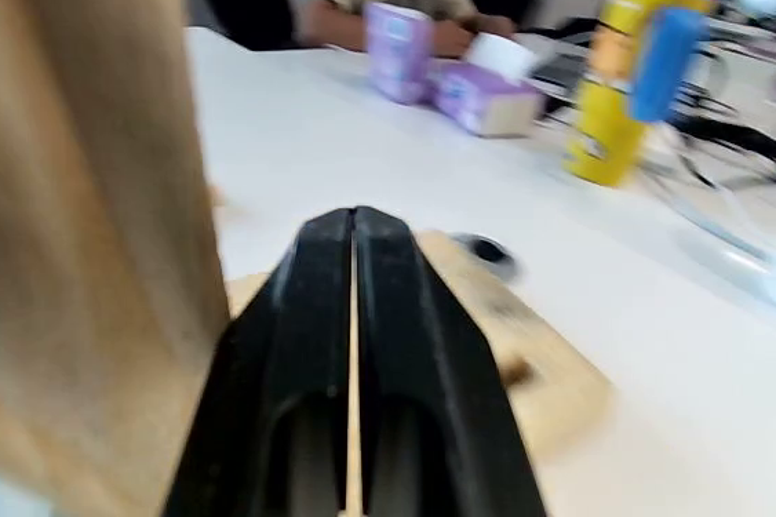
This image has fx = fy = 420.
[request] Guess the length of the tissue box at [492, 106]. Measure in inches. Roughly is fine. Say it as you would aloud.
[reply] Six inches
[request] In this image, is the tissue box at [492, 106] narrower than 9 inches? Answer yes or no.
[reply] Yes
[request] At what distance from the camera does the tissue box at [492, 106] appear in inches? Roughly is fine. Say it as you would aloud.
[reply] Twenty-two inches
